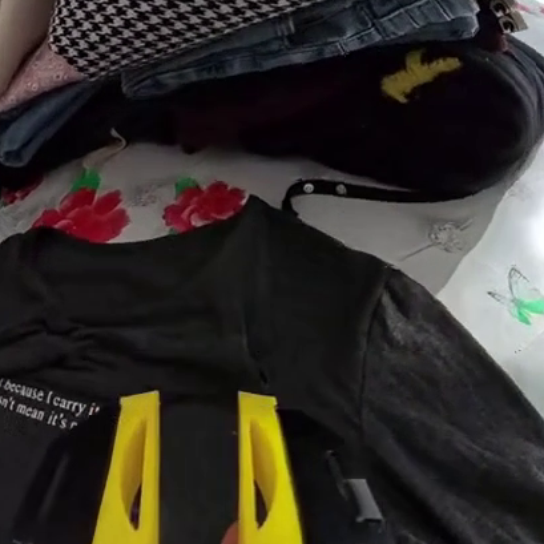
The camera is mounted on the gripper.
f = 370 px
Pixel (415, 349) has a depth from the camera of 10.6 inches.
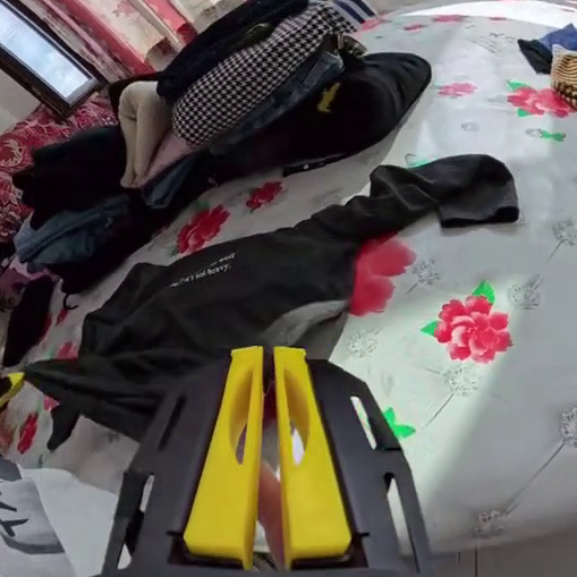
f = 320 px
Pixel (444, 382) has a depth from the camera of 11.8 inches.
